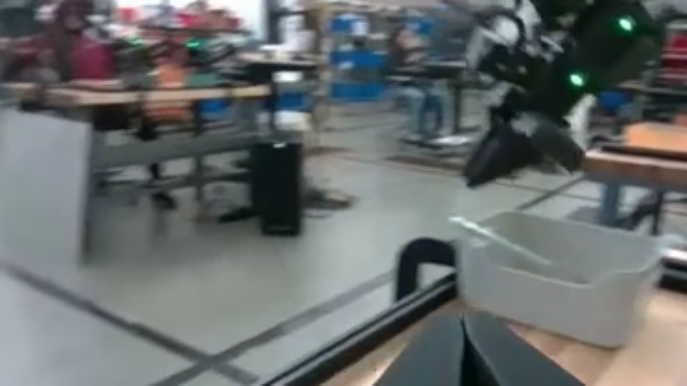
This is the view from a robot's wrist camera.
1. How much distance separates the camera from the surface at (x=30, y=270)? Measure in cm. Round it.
324
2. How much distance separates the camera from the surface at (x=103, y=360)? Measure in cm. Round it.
231
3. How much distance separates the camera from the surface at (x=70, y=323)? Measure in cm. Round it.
262
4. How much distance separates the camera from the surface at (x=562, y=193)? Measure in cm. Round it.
421
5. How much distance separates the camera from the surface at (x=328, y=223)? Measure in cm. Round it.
404
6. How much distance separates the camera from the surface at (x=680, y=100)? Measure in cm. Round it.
252
